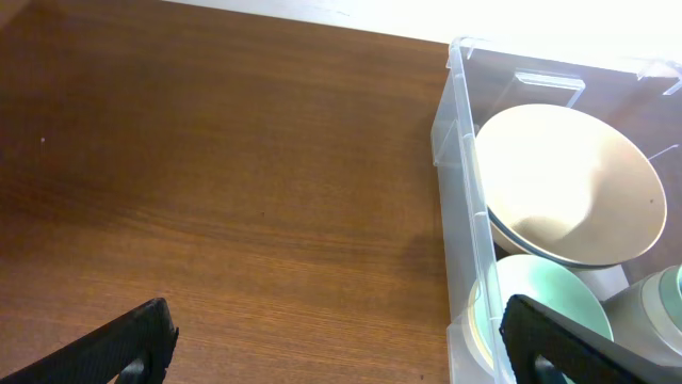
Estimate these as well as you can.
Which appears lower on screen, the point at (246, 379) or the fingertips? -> The point at (246, 379)
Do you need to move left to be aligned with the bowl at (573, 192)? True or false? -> False
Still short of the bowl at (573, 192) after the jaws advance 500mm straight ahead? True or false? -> False
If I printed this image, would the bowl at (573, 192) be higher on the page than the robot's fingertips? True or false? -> True
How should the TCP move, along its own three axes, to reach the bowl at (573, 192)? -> Right by 292mm; down by 117mm; forward by 319mm
